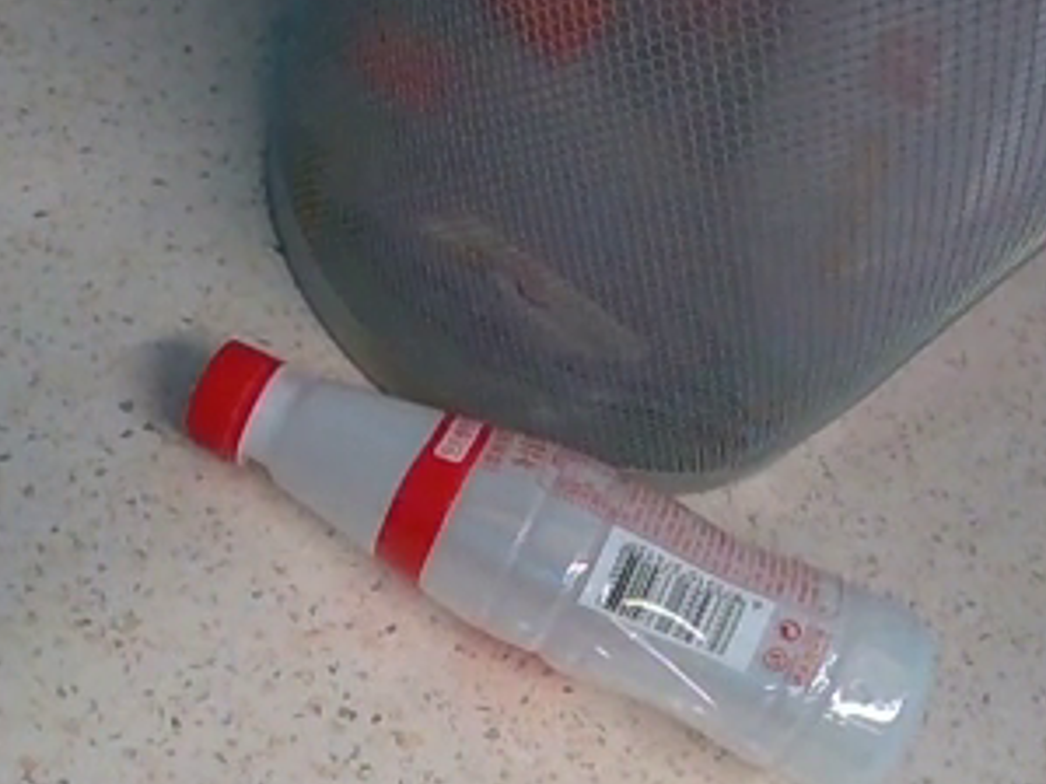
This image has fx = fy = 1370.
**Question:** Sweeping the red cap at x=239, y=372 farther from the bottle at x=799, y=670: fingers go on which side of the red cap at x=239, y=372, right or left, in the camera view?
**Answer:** right

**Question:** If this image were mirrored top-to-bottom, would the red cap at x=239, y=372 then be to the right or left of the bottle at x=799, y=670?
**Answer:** left

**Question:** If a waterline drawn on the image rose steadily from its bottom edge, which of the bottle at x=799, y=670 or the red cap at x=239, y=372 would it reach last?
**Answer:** the red cap

